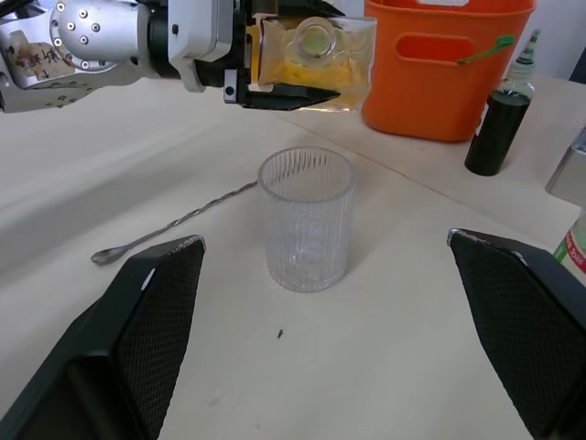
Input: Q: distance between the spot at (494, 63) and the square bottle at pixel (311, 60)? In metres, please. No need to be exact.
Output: Around 0.25 metres
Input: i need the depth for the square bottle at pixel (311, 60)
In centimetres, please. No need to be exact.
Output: Around 23 centimetres
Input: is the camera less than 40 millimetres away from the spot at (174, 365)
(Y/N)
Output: N
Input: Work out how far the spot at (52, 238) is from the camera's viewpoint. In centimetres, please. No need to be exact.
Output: Around 33 centimetres
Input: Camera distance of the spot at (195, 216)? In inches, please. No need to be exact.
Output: Around 14 inches
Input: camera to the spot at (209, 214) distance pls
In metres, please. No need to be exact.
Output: Around 0.36 metres
